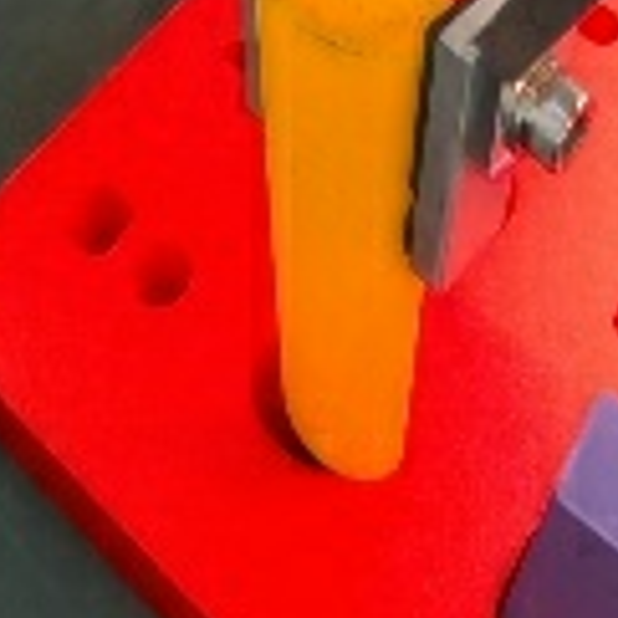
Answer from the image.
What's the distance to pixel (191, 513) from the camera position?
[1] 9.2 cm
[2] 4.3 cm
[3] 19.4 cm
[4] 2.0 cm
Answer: [3] 19.4 cm
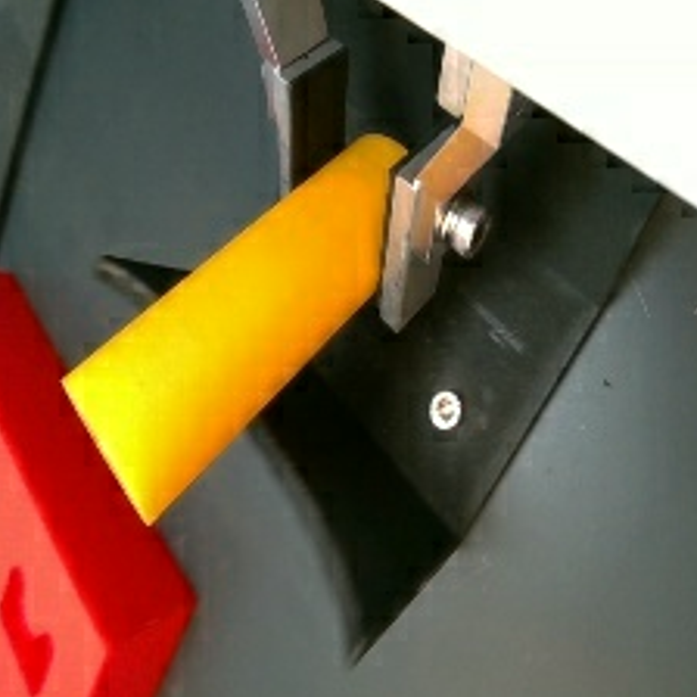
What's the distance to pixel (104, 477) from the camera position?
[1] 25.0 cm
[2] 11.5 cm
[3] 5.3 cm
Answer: [1] 25.0 cm
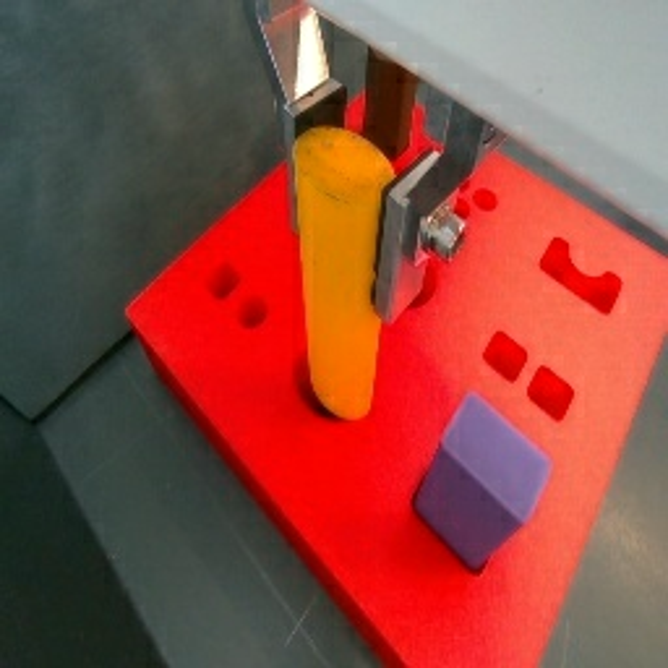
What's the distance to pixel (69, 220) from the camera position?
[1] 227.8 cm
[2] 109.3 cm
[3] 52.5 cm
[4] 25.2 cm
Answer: [4] 25.2 cm
